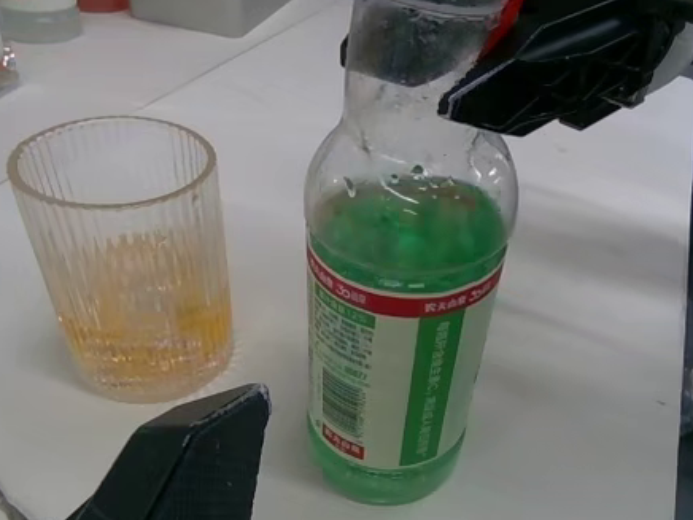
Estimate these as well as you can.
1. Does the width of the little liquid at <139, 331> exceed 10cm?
no
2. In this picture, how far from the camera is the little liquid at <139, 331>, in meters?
0.241
